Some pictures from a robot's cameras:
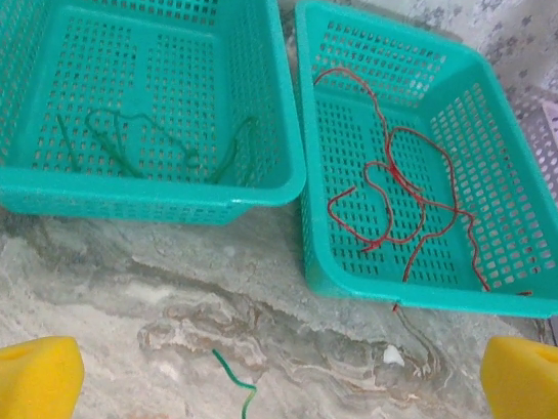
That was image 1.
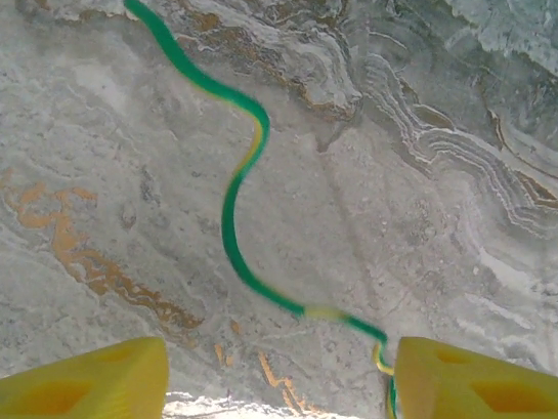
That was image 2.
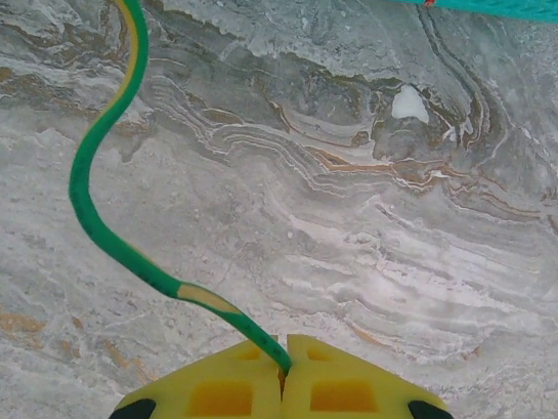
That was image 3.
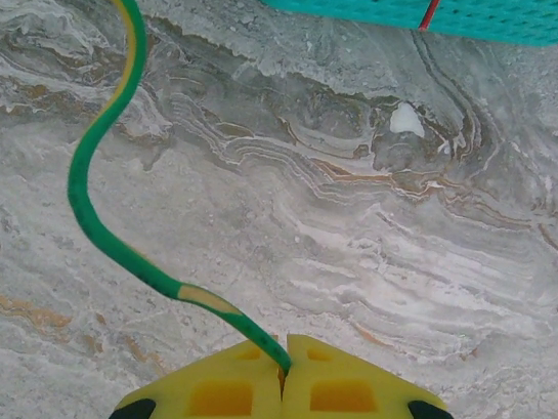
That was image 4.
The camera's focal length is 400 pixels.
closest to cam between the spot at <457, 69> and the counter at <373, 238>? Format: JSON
{"value": "counter at <373, 238>"}
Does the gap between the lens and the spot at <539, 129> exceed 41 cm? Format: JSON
{"value": false}
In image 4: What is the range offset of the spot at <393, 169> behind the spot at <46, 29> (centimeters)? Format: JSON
{"value_cm": 4.7}
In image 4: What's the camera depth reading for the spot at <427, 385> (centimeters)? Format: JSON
{"value_cm": 20.0}
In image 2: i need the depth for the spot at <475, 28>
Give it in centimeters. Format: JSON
{"value_cm": 14.0}
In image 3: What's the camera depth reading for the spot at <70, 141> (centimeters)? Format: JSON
{"value_cm": 14.8}
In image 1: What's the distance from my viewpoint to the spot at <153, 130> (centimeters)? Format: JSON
{"value_cm": 41.6}
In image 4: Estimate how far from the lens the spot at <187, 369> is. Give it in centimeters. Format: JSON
{"value_cm": 7.4}
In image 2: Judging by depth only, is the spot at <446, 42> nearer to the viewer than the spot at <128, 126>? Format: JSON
{"value": false}
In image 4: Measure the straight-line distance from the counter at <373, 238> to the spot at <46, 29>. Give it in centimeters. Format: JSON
{"value_cm": 17.1}
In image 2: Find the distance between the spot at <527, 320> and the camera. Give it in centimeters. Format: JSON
{"value_cm": 15.2}
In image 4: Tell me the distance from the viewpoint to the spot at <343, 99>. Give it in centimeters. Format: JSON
{"value_cm": 20.2}
